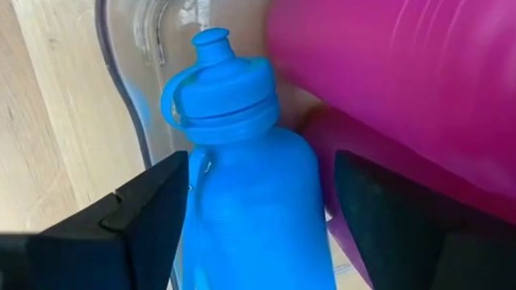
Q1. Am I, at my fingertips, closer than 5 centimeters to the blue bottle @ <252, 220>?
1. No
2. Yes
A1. 2.

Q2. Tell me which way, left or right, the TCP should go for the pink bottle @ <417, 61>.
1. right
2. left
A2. 1.

